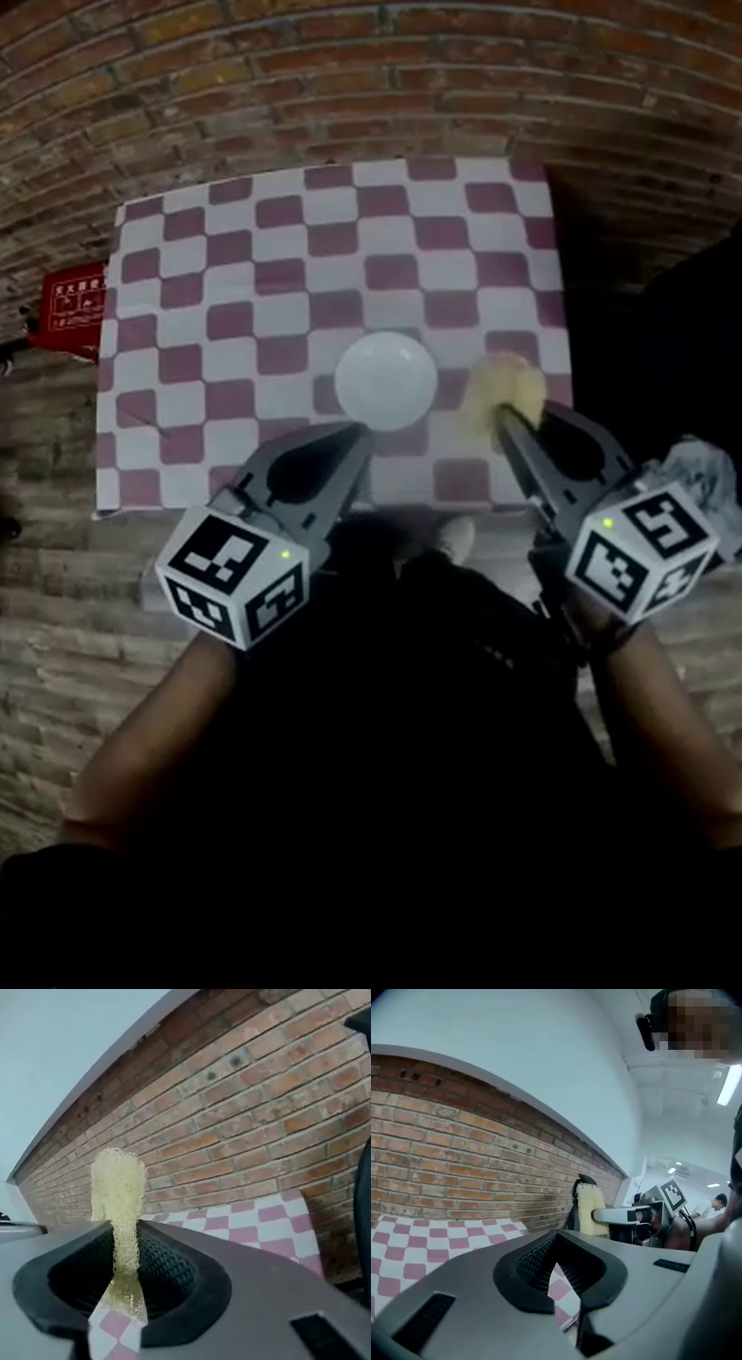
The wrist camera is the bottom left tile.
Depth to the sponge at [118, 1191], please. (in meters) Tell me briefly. Depth: 0.100 m.
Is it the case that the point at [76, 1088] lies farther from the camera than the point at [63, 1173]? no
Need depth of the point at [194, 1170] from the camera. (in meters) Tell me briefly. 0.662 m or so.
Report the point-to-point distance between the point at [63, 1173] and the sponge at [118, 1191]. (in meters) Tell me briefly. About 1.236 m, straight-line.
